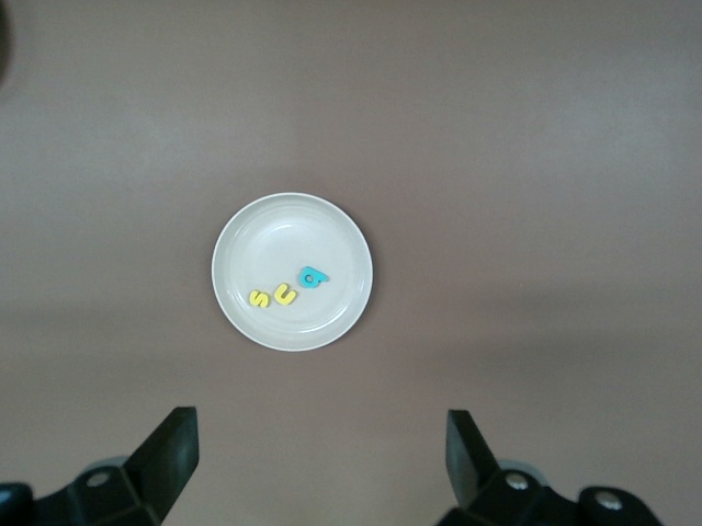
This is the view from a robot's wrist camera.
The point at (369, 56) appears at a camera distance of 50.6 cm.
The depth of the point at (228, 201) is 53.3 cm.
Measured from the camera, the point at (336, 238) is 53.3 cm away.
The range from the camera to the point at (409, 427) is 57.7 cm.
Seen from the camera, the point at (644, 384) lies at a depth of 56.4 cm.
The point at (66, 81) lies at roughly 51.3 cm from the camera.
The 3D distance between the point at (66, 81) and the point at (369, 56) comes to 37.0 cm.
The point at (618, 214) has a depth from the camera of 53.2 cm.
